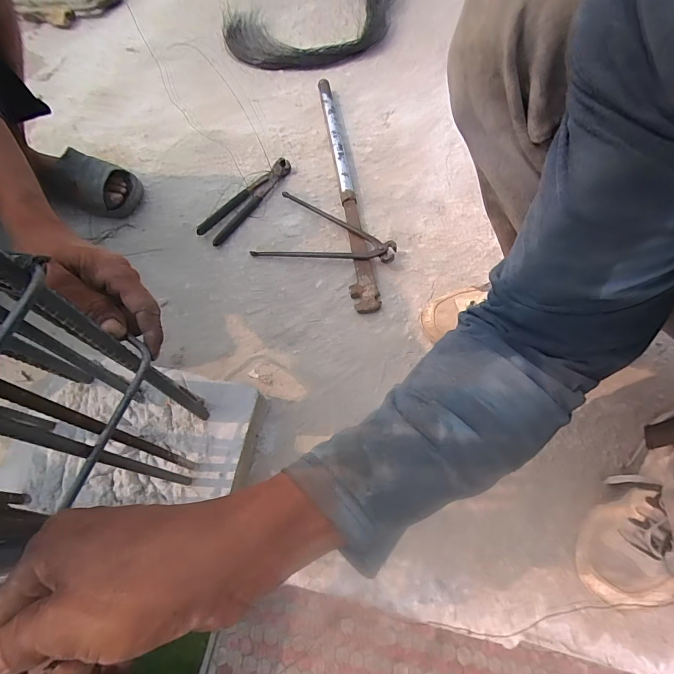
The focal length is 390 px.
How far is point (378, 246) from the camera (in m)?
0.654
